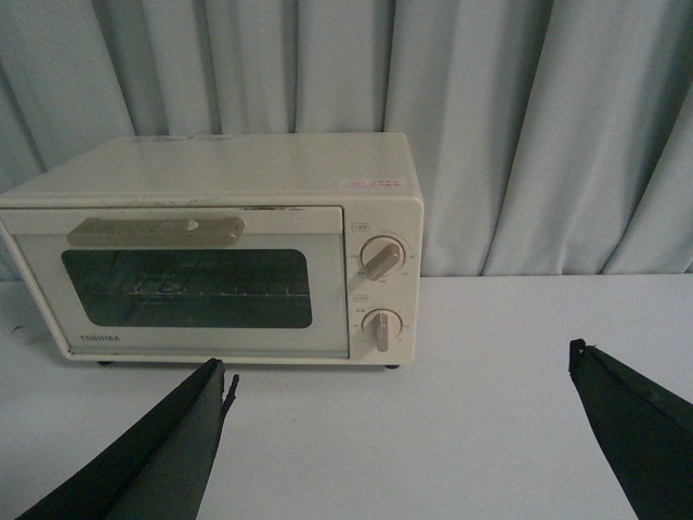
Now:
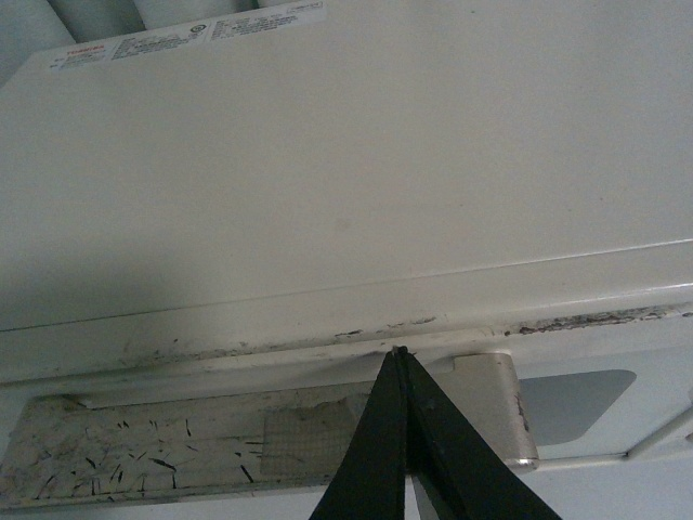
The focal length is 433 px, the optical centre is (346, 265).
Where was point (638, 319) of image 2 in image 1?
[277, 209]
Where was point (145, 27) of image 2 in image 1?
[169, 134]
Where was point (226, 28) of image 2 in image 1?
[203, 138]
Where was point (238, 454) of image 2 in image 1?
[152, 225]
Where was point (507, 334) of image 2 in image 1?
[240, 210]
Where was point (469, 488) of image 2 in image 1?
on the gripper
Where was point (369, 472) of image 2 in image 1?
on the gripper
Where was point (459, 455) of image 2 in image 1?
on the gripper
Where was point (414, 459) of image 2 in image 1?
on the gripper
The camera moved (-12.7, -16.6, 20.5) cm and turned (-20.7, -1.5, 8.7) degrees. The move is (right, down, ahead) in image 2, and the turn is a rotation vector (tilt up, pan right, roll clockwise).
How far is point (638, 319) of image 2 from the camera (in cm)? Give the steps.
Same point in image 1: (277, 209)
Lens distortion: small
With the camera's turn undone = (277, 209) rotated by (20.7, 1.5, -8.7) degrees = (260, 48)
Shift in x = 260 - 638 = -378 px
Pixels from centre = 260 - 346 = -86 px
Depth = (focal length * move right - pixels from centre * move ahead) / shift = (433 * (-12.7) - (-86) * 20.5) / (-378) = (-5499.1 - (-1763)) / (-378) = -3736.1 / (-378) = 9.9 cm
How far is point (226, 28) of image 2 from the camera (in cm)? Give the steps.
Same point in image 1: (203, 138)
Lens distortion: small
With the camera's turn undone = (203, 138) rotated by (20.7, 1.5, -8.7) degrees = (156, -29)
Shift in x = 156 - 226 = -70 px
Pixels from centre = 156 - 346 = -190 px
Depth = (focal length * move right - pixels from centre * move ahead) / shift = (433 * (-12.7) - (-190) * 20.5) / (-70) = (-5499.1 - (-3895)) / (-70) = -1604.1 / (-70) = 22.9 cm
